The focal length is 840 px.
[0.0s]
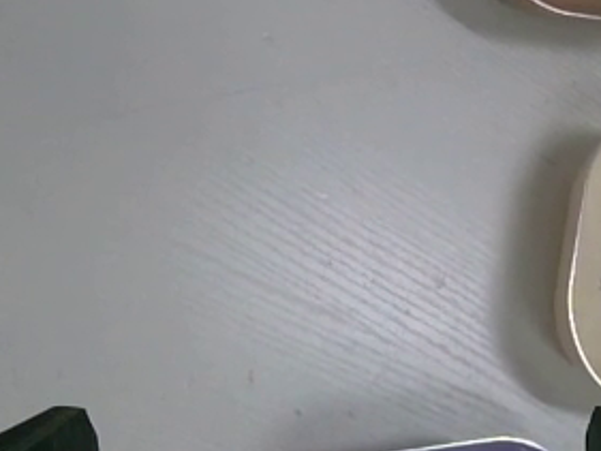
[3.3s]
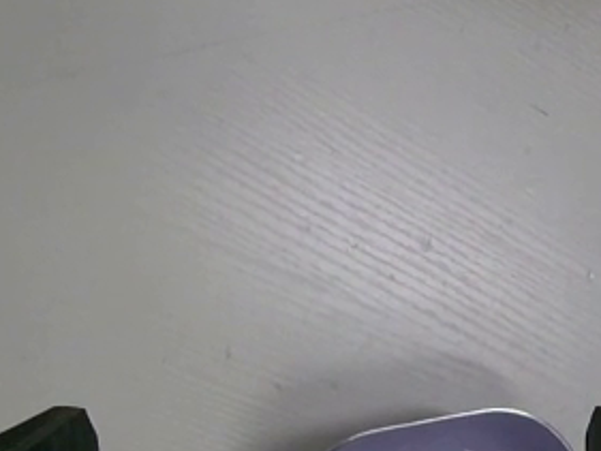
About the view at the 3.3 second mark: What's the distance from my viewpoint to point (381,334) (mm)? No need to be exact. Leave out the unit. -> 355
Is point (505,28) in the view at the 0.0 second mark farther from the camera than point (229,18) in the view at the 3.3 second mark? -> yes
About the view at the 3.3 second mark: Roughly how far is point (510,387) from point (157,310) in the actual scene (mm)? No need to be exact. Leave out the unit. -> 163
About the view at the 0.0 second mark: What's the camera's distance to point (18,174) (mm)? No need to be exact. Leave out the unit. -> 335
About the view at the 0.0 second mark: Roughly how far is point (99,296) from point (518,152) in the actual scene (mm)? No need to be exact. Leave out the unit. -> 209
